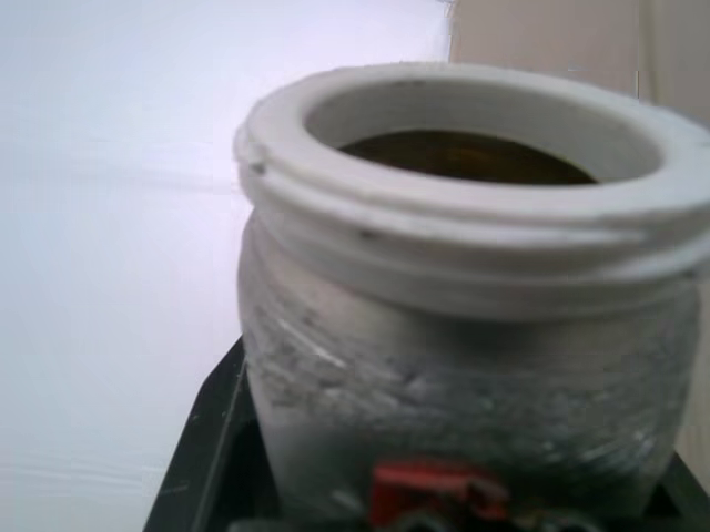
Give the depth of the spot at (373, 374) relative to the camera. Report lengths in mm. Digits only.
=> 64
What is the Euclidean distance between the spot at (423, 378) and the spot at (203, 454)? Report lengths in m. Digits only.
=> 0.033
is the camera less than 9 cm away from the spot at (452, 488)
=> Yes
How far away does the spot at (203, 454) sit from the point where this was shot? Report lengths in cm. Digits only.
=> 6.0
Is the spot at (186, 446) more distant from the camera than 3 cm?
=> Yes
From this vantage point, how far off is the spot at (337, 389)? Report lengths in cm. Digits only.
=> 6.2
